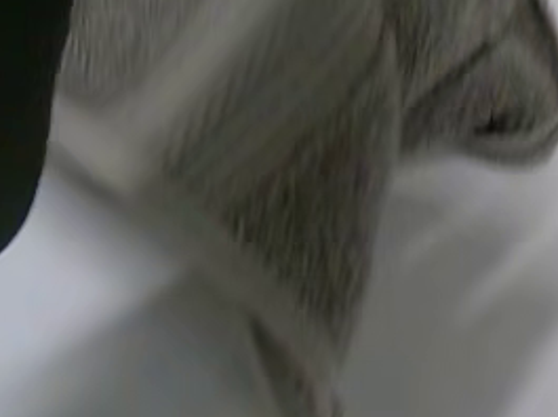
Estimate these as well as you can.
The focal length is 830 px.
### What's the distance to the spot at pixel 523,171 from the camera position? Reply in plain English.
10.8 inches from the camera.

### What depth would a depth sensor at the camera report for the spot at pixel 462,251? Reply in plain English.
Around 9.7 inches.

### I want to know how far the spot at pixel 436,287 is from the camera. Reply in plain English.
It's roughly 9.2 inches from the lens.

### What's farther from the viewpoint: the spot at pixel 529,180 or the spot at pixel 20,323? Reply in plain English.
The spot at pixel 529,180, I'd say.

### From where the camera sits, does the spot at pixel 396,264 lie nearer than the spot at pixel 38,348? True or false?
false

### how far between the spot at pixel 436,287 and the spot at pixel 529,180
Reply in plain English.
Straight line: 2.6 inches.

